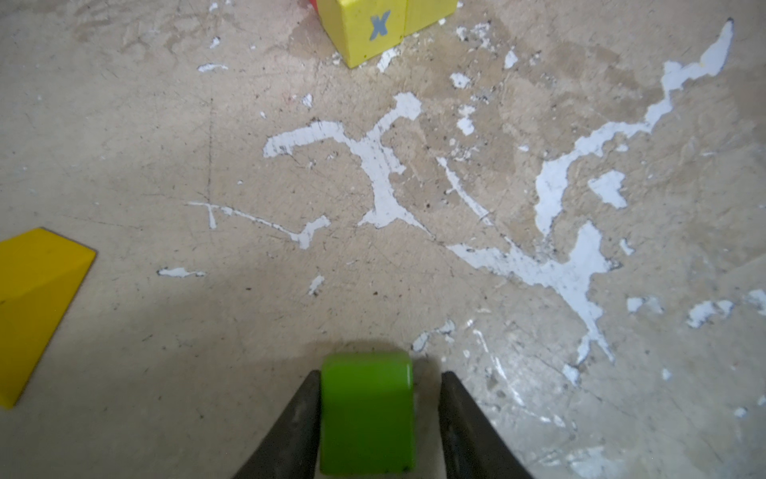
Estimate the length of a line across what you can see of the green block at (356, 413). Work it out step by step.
True size ~ 2.8 cm
Opposite edges: (321, 414), (413, 412)
Apparent size = sqrt((413 - 321)**2 + (414 - 412)**2) = 92 px
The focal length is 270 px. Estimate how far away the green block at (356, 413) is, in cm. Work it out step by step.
Distance from the camera = focal length * true size / apparent size = 270 * 2.8 / 92 = 8.2 cm
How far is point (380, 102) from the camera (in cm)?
12.2
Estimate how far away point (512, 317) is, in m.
0.104
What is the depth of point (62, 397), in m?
0.098
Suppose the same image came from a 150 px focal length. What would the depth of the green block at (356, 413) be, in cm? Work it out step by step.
Distance from the camera = focal length * true size / apparent size = 150 * 2.8 / 92 = 4.6 cm
